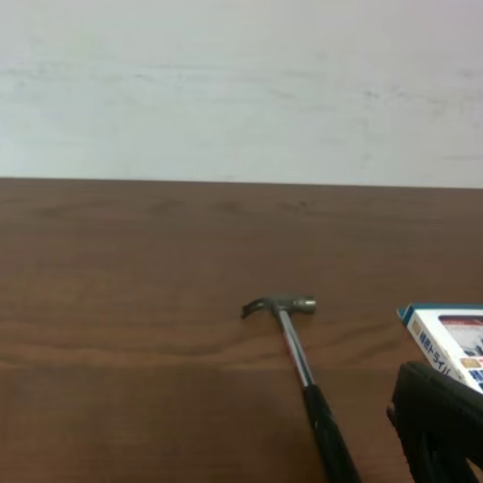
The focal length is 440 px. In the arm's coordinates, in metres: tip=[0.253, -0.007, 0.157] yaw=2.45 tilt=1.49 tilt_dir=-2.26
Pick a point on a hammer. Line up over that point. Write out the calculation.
Hammer: at (285, 303)
Going straight down, the gripper lands: below the image
Offset right in the image ≈ 0.090 m
Offset up in the image ≈ 0.237 m
Image right, in the arm's axes = (cos(yaw), sin(yaw)) = (cos(2.45), sin(2.45)) = (-0.770, 0.638)
Image up, in the arm's axes = (-sin(yaw), cos(yaw)) = (-0.638, -0.770)
Move = offset right * image right + offset up * image up = 0.090 * (-0.770, 0.638) + 0.237 * (-0.638, -0.770) = (-0.221, -0.125) m
New position = tip + move = (0.253, -0.007) + (-0.221, -0.125) = (0.032, -0.132) m
Distance to move = sqrt((-0.221)^2 + (-0.125)^2) = 0.254 m
Already lined up (within 0.02 m)? 0.254 >= 0.02, so no
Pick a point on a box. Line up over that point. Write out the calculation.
Box: at (475, 346)
Going straight down, the gripper lands: below the image
Offset right in the image ≈ 0.221 m
Offset up in the image ≈ 0.179 m
Image right, in the arm's axes = (cos(yaw), sin(yaw)) = (cos(2.45), sin(2.45)) = (-0.770, 0.638)
Image up, in the arm's axes = (-sin(yaw), cos(yaw)) = (-0.638, -0.770)
Move = offset right * image right + offset up * image up = 0.221 * (-0.770, 0.638) + 0.179 * (-0.638, -0.770) = (-0.284, 0.003) m
New position = tip + move = (0.253, -0.007) + (-0.284, 0.003) = (-0.031, -0.004) m
Distance to move = sqrt((-0.284)^2 + 0.003^2) = 0.284 m
Already lined up (within 0.02 m)? 0.284 >= 0.02, so no
